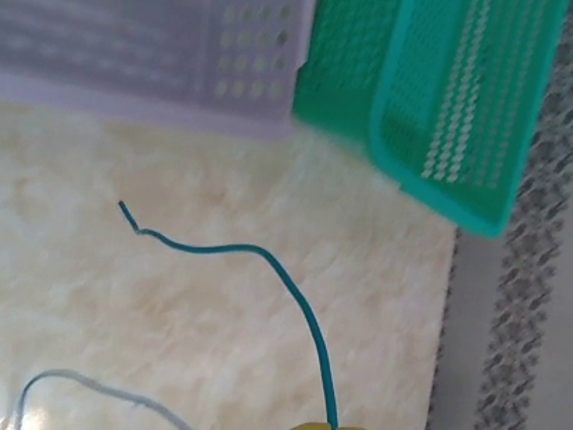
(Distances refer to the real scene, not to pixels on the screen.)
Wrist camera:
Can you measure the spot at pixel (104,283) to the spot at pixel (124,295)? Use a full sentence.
The estimated distance from the spot at pixel (124,295) to the spot at pixel (104,283) is 17 millimetres.
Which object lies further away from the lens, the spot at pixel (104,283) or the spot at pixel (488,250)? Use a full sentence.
Looking at the spot at pixel (104,283) and the spot at pixel (488,250), the one further back is the spot at pixel (488,250).
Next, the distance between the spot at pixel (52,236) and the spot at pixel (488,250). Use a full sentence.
The distance separating the spot at pixel (52,236) and the spot at pixel (488,250) is roughly 578 millimetres.
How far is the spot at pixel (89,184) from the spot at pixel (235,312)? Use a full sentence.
The real-world distance between the spot at pixel (89,184) and the spot at pixel (235,312) is approximately 153 millimetres.
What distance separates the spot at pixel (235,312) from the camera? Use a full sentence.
The picture puts the spot at pixel (235,312) at a depth of 425 millimetres.
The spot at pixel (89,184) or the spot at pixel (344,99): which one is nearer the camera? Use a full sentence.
When the spot at pixel (89,184) and the spot at pixel (344,99) are compared by distance to the camera, the closer is the spot at pixel (89,184).
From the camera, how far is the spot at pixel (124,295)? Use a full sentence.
The estimated depth of the spot at pixel (124,295) from the camera is 353 millimetres.
